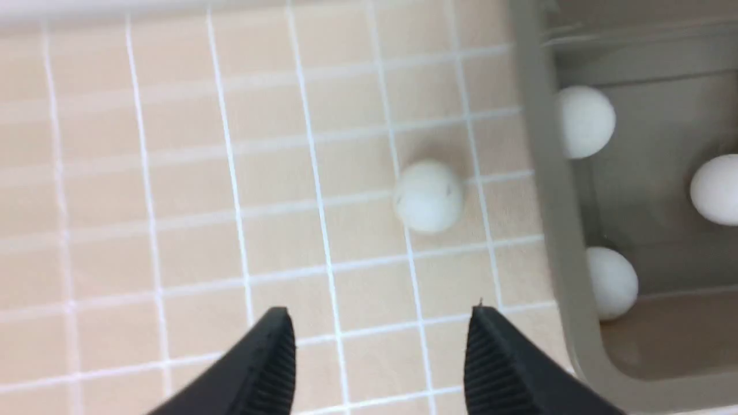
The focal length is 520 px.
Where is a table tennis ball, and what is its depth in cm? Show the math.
Pixel: (585, 107)
Opposite edges: (583, 86), (593, 153)
Apparent size = √((593 − 583)² + (153 − 86)²) = 68 px
True size ≈ 4.1 cm
Depth = focal length × true size / apparent size = 520 × 4.1 / 68 = 31.4 cm
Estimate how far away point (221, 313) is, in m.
0.295
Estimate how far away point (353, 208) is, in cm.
30.7
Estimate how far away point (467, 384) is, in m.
0.115
